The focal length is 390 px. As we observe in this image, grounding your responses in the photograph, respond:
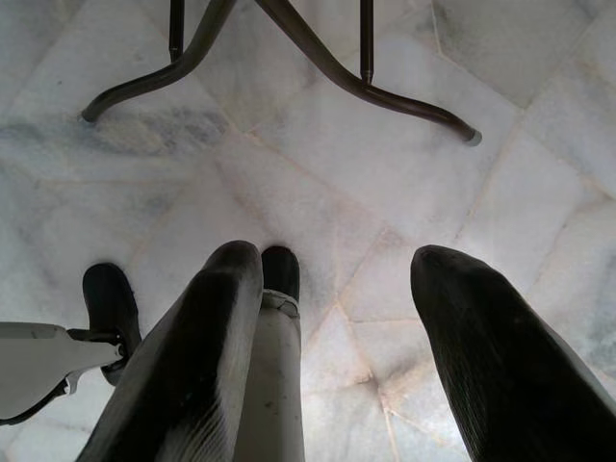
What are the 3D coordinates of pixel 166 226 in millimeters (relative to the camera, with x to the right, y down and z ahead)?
(-235, -3, 647)

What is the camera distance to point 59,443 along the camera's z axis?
63.5 cm

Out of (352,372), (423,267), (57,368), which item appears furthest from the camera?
(352,372)

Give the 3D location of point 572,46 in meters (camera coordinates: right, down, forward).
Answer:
(0.463, -0.318, 0.672)

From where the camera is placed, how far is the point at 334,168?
65.5cm

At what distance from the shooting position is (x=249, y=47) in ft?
2.17

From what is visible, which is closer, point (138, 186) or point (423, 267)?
point (423, 267)

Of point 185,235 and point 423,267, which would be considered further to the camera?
point 185,235

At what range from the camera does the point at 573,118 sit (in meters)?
0.67

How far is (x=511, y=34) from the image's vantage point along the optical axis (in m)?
0.67

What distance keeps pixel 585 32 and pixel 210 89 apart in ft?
2.17

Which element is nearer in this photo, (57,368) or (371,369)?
(57,368)

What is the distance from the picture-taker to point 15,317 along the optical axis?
0.64 m

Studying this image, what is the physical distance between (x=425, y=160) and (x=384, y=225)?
0.436 feet

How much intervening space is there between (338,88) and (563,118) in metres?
0.39

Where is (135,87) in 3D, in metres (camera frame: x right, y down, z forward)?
(-0.239, -0.197, 0.538)

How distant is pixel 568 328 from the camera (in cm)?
64.7

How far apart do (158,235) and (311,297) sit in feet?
0.90

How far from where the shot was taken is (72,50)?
66.1 cm

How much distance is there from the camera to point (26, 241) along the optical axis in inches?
25.53

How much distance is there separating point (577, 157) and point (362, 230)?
39.6cm

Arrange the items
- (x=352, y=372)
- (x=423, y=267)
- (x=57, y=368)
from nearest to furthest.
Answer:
(x=423, y=267) < (x=57, y=368) < (x=352, y=372)

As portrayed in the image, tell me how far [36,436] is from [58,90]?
57.5 cm
